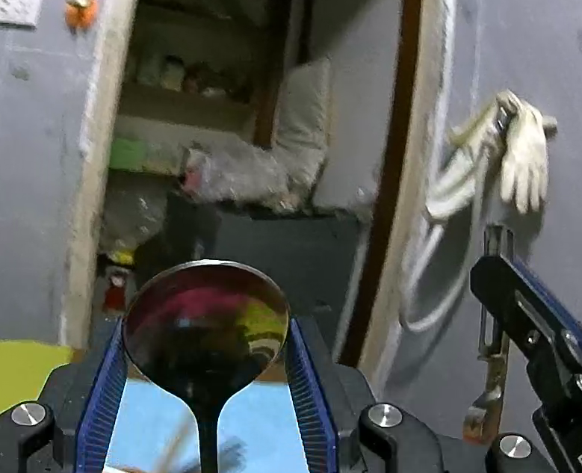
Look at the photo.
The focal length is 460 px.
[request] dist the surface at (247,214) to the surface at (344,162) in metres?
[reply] 0.49 meters
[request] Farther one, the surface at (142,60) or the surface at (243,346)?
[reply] the surface at (142,60)
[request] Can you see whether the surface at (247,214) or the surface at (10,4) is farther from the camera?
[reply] the surface at (247,214)
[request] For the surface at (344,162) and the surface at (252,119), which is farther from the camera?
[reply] the surface at (252,119)
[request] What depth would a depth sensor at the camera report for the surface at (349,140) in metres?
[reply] 1.59 meters
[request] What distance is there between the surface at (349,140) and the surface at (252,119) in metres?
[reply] 0.73 meters
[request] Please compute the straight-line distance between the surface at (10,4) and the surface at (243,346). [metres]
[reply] 0.77 meters
